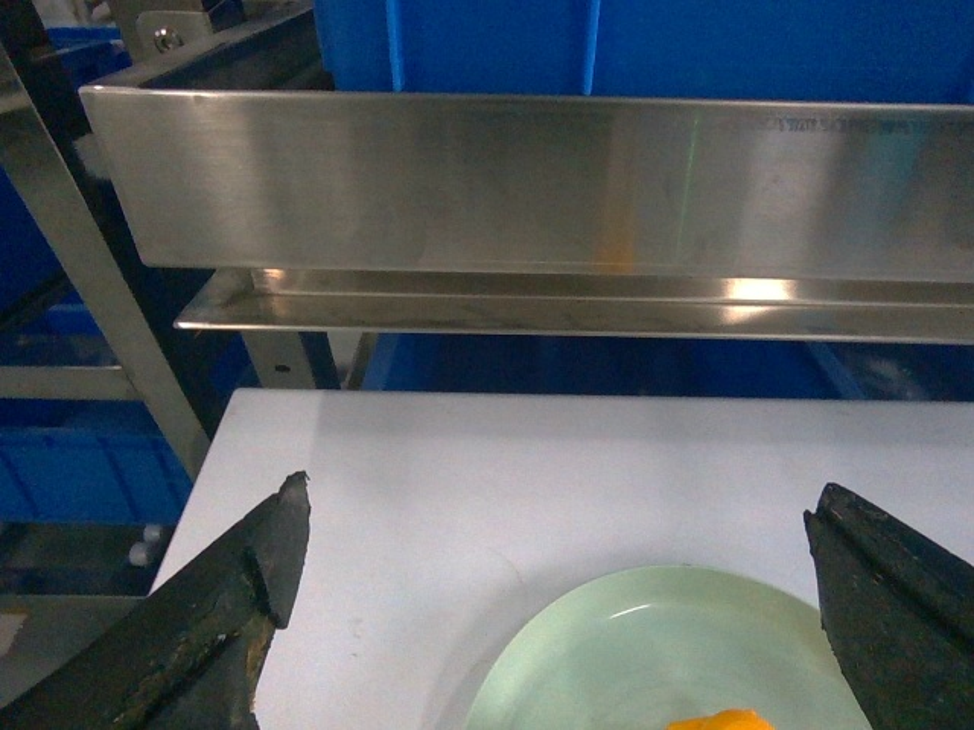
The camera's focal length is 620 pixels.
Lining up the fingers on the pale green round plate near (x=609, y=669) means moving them 3.6 centimetres to the right and 15.7 centimetres down.
